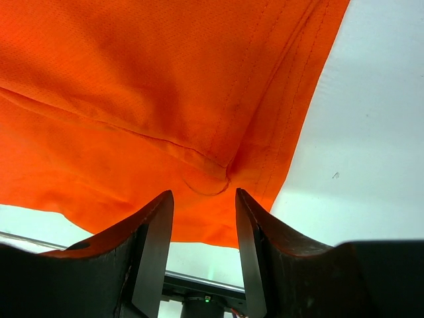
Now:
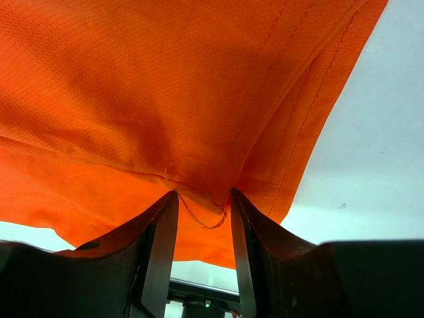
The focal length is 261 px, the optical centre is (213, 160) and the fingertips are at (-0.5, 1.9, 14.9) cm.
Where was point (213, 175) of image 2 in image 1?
[218, 140]
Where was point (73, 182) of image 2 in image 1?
[88, 155]
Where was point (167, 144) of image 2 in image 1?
[179, 110]
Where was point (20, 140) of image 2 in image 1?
[48, 102]
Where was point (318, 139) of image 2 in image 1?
[311, 101]
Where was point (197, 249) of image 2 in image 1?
[199, 228]
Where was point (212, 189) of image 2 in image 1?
[218, 152]
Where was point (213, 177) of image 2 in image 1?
[219, 141]
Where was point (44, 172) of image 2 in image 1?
[61, 145]
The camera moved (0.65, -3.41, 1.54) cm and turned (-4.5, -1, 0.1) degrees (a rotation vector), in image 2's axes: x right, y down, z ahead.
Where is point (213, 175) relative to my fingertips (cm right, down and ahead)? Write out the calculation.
Match in image 1: (218, 140)
Lens distortion: small
With the camera's turn undone = (218, 140) rotated by (4.5, 1, -0.1) degrees = (223, 119)
Parallax in y = 119 − 175 = -56 px
Pixels from centre = 119 − 160 = -41 px
Depth = (focal length × move down − pixels from centre × move ahead) ÷ parallax = (261 × (-3.41) − (-41) × 1.54) ÷ (-56) = (-890.01 − (-63.14)) ÷ (-56) = -826.87 ÷ (-56) = 14.8 cm
Right of the camera = (x − centre x) × depth ÷ focal length = (213 − 213) × 14.8 ÷ 261 = 0.0 cm
Down from the camera = (y − centre y) × depth ÷ focal length = (175 − 160) × 14.8 ÷ 261 = 0.9 cm
From the fingertips = (right, down, depth) − fingertips = (0.0, 0.9, 14.8) − (-0.5, 1.9, 14.9) = (0.5, -1.0, -0.1) cm
Would the fingertips close on that exact spot? maybe
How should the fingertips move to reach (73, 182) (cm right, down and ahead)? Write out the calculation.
Match in image 1: (88, 155)
Lens distortion: small
With the camera's turn undone = (88, 155) rotated by (4.5, 1, -0.1) degrees = (93, 135)
Parallax in y = 135 − 182 = -47 px
Pixels from centre = 135 − 160 = -25 px
Depth = (focal length × move down − pixels from centre × move ahead) ÷ parallax = (261 × (-3.41) − (-25) × 1.54) ÷ (-47) = (-890.01 − (-38.5)) ÷ (-47) = -851.51 ÷ (-47) = 18.1 cm
Right of the camera = (x − centre x) × depth ÷ focal length = (73 − 213) × 18.1 ÷ 261 = -9.7 cm
Down from the camera = (y − centre y) × depth ÷ focal length = (182 − 160) × 18.1 ÷ 261 = 1.5 cm
From the fingertips = (right, down, depth) − fingertips = (-9.7, 1.5, 18.1) − (-0.5, 1.9, 14.9) = (-9.2, -0.4, 3.2) cm
Would the fingertips close on that exact spot? no
